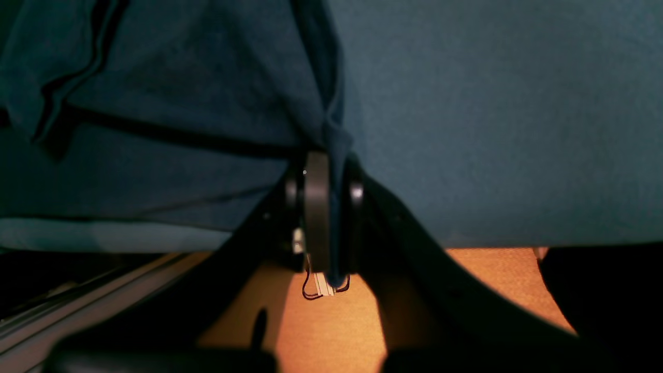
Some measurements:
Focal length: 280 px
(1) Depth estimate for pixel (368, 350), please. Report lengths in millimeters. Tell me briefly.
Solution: The distance between the lens and pixel (368, 350) is 1019 mm.
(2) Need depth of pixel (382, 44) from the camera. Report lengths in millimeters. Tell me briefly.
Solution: The range from the camera to pixel (382, 44) is 107 mm.
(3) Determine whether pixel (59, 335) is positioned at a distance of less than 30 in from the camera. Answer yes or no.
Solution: yes
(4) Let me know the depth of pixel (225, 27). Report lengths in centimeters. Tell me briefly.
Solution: Pixel (225, 27) lies at roughly 12.1 cm from the camera.
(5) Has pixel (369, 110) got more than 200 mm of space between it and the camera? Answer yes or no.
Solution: no
